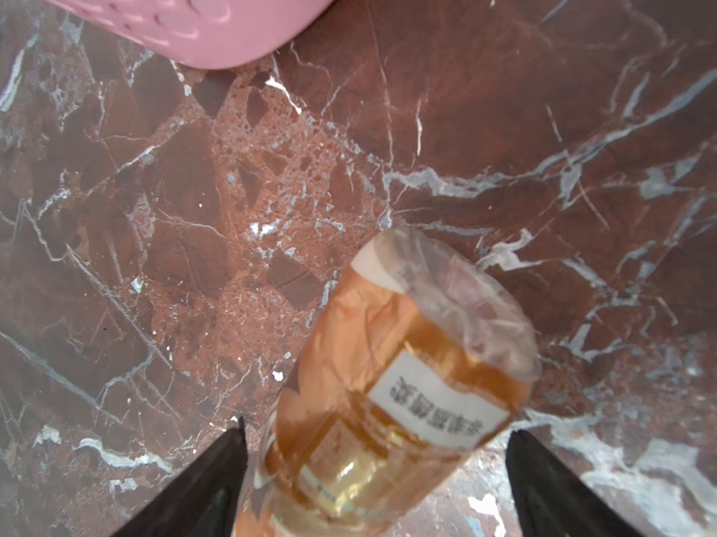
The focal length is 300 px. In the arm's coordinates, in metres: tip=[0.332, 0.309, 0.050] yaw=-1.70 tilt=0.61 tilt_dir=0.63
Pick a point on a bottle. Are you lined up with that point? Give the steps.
Bottle: pixel (415, 373)
Where the gripper would land if lowered vertically: (369, 443)
Error right in the image ≈ 0.022 m
Error up in the image ≈ 0.032 m
Image right, in the arm's axes = (cos(yaw), sin(yaw)) = (cos(-1.70), sin(-1.70)) = (-0.129, -0.992)
Image up, in the arm's axes = (-sin(yaw), cos(yaw)) = (0.992, -0.129)
Move = error right × image right + error up × image up = 0.022 × (-0.129, -0.992) + 0.032 × (0.992, -0.129) = (0.029, -0.026) m
New position = tip + move = (0.332, 0.309) + (0.029, -0.026) = (0.361, 0.283) m
Length of the move = √(0.029² + (-0.026)²) = 0.039 m
Lined up (within 0.02 m)? 0.039 ≥ 0.02, so no
